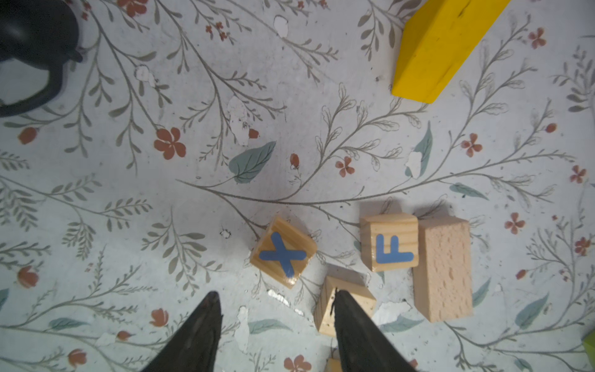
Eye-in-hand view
Ignore everything else; how wide is the X-marked cube at 284,251?
1) 31 millimeters
2) 12 millimeters
3) 19 millimeters
1
Report the depth value at the tan block at 443,291.
1) 79 millimeters
2) 132 millimeters
2
